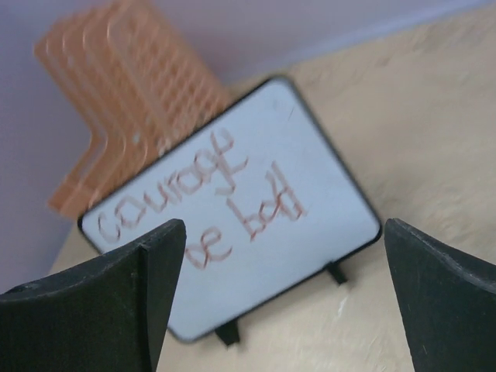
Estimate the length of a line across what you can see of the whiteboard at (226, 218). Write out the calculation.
True size ≈ 20.2 cm
Edge pixels: (179, 145), (276, 294)
Size in pixels = √((276 - 179)² + (294 - 145)²) = 178 px
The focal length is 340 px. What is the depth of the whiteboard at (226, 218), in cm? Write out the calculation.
Depth = focal length · true size / size in pixels = 340 · 20.2 / 178 = 38.6 cm
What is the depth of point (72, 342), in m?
0.070
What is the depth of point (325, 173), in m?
0.354
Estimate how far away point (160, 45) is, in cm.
48.9
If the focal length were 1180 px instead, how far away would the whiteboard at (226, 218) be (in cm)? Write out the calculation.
Depth = focal length · true size / size in pixels = 1180 · 20.2 / 178 = 133.9 cm
